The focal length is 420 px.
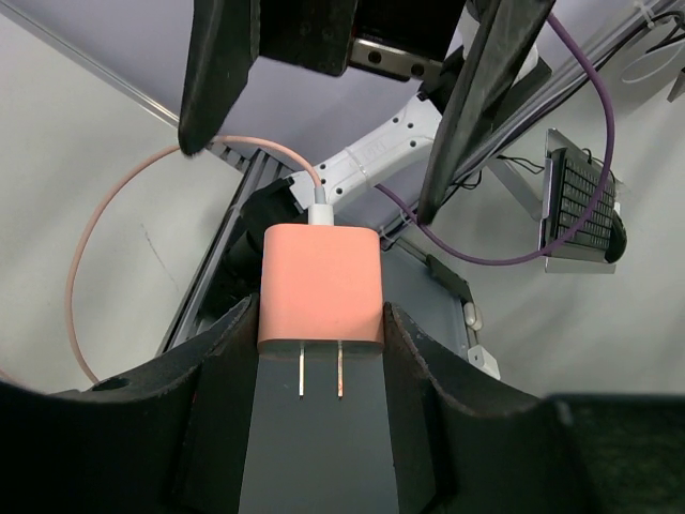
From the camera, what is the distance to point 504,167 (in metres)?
0.73

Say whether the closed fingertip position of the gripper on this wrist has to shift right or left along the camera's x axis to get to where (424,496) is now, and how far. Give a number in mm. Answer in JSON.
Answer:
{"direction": "right", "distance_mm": 21}

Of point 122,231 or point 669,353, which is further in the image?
point 669,353

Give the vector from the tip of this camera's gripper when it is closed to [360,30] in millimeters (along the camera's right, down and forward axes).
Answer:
(14, -118, 33)

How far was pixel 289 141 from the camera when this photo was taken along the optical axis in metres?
0.76

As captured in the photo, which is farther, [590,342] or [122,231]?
[590,342]

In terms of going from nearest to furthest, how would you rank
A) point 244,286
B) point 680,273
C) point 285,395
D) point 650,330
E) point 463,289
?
point 285,395, point 244,286, point 463,289, point 680,273, point 650,330

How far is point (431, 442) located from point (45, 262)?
473mm

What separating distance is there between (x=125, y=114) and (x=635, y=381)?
5.014ft

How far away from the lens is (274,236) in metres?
0.14

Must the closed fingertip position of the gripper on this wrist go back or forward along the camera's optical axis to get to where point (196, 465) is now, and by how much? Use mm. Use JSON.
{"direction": "back", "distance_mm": 70}

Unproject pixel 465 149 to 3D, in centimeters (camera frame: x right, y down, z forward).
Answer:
(3.9, -3.5, 13.2)

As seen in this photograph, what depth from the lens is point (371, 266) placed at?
14.3 centimetres

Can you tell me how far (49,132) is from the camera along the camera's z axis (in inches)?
20.00

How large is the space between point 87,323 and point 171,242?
0.15 metres

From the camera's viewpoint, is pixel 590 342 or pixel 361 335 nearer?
pixel 361 335

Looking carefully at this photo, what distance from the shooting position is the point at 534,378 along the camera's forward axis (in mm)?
1338

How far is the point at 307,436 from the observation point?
500 mm

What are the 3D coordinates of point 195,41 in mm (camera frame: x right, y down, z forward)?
(-46, -68, 130)

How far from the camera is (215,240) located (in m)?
0.59

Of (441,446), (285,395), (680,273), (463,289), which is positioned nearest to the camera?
(441,446)

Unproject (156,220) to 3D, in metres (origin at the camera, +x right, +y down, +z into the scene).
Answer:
(-0.238, -0.051, 0.538)

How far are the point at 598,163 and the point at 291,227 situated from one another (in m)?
0.69

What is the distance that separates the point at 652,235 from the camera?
95.4 cm

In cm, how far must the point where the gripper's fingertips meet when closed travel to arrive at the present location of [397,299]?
64.8

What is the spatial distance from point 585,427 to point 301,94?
0.73 m

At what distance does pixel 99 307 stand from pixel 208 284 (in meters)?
0.13
